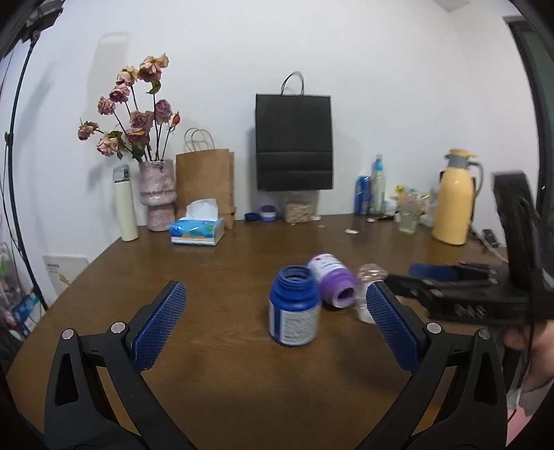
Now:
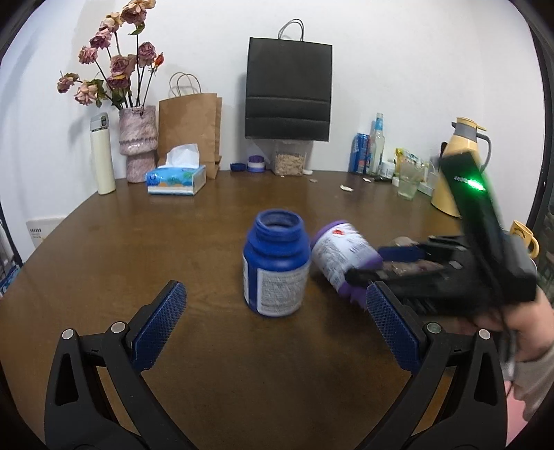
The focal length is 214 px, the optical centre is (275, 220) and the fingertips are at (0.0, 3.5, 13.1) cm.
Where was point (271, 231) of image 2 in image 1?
[290, 282]
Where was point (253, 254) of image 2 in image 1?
[277, 299]
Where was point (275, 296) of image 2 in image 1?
[294, 329]
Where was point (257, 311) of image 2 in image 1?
[280, 342]
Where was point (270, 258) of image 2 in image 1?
[290, 302]
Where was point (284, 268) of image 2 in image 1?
[301, 309]
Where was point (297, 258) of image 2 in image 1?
[311, 301]
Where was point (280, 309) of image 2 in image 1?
[298, 339]
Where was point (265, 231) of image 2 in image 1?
[285, 282]
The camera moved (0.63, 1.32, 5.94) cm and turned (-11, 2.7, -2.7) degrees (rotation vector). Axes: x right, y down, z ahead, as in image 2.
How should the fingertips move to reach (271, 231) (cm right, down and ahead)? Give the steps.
Same point in image 1: (290, 282)
Lens distortion: small
With the camera's turn undone = (290, 282) rotated by (11, -2.7, 2.7) degrees = (278, 240)
Parallax in y = 240 - 231 = 9 px, too small to triangulate
Depth ≈ 16.4 cm
Right of the camera = (x - centre x) * depth / focal length = (271 - 275) * 16.4 / 214 = -0.3 cm
Down from the camera = (y - centre y) * depth / focal length = (231 - 220) * 16.4 / 214 = 0.8 cm
From the fingertips = (right, down, depth) - fingertips = (-0.3, 0.8, 16.4) - (0.0, 3.5, 13.1) = (-0.3, -2.7, 3.3) cm
Would the fingertips close on that exact spot? no
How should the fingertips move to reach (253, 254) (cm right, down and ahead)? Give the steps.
Same point in image 1: (277, 299)
Lens distortion: small
With the camera's turn undone = (277, 299) rotated by (11, -2.7, 2.7) degrees = (264, 255)
Parallax in x = 264 - 253 = 11 px
Pixels from centre = 264 - 275 = -11 px
Depth = (focal length * move right - pixels from centre * move ahead) / parallax = (214 * 0.63 - (-11) * 5.94) / 11 = (134.82 - (-65.34)) / 11 = 200.16 / 11 = 18.2 cm
Right of the camera = (x - centre x) * depth / focal length = (253 - 275) * 18.2 / 214 = -1.9 cm
Down from the camera = (y - centre y) * depth / focal length = (254 - 220) * 18.2 / 214 = 2.9 cm
From the fingertips = (right, down, depth) - fingertips = (-1.9, 2.9, 18.2) - (0.0, 3.5, 13.1) = (-1.9, -0.6, 5.1) cm
Would the fingertips close on that exact spot? no
